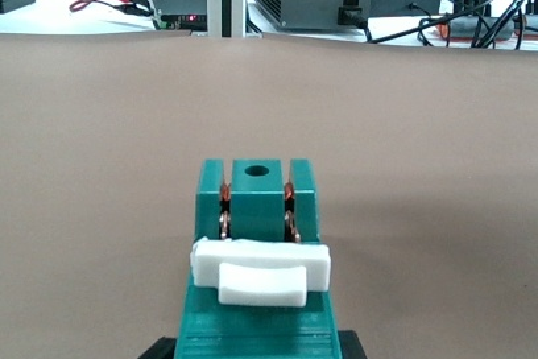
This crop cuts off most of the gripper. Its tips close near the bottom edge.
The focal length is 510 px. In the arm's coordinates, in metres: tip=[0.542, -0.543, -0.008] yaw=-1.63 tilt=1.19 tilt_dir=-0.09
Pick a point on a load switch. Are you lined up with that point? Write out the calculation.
Load switch: pixel (253, 350)
Going straight down, the gripper lands at: (256, 357)
Gap right in the image ≈ -0.001 m
Gap up in the image ≈ -0.024 m
Image right, in the arm's axes = (cos(yaw), sin(yaw)) = (cos(-1.63), sin(-1.63)) = (-0.059, -0.998)
Image up, in the arm's axes = (-sin(yaw), cos(yaw)) = (0.998, -0.059)
Move = gap right × image right + gap up × image up = -0.001 × (-0.059, -0.998) + (-0.024) × (0.998, -0.059) = (-0.024, 0.002) m
Goal = tip + move = (0.542, -0.543) + (-0.024, 0.002) = (0.518, -0.541) m
Distance to move = √((-0.024)² + 0.002²) = 0.024 m
Lined up (within 0.02 m)? 0.024 ≥ 0.02, so no
